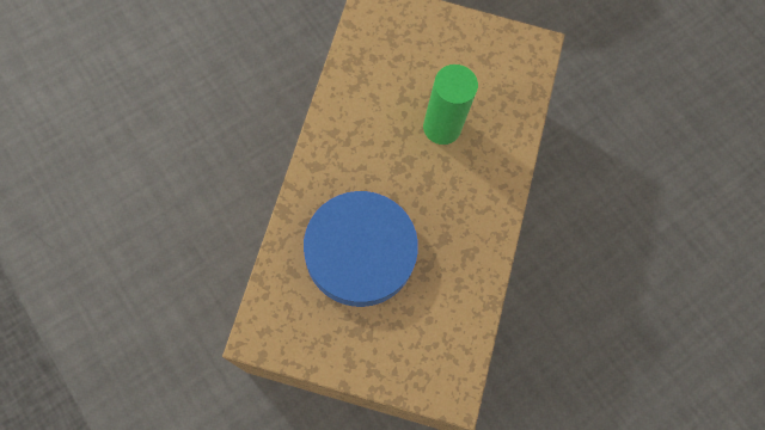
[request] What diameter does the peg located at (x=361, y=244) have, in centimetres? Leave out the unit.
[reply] 4.1
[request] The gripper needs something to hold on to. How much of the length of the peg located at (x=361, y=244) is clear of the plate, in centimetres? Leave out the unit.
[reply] 1.0
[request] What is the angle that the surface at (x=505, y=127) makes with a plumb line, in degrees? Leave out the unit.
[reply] 90
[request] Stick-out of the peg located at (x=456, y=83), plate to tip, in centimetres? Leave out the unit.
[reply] 3.5
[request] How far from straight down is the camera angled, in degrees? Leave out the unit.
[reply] 18
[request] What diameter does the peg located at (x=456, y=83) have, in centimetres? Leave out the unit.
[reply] 1.5
